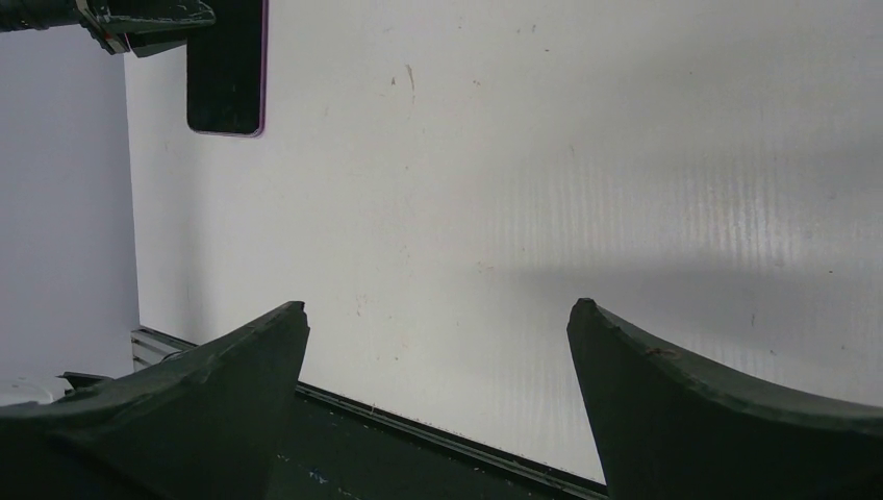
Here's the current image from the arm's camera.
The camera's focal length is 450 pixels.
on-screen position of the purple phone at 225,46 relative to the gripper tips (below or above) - Above.
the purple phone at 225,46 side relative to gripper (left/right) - Left.
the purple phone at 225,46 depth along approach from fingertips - 0.360 meters.
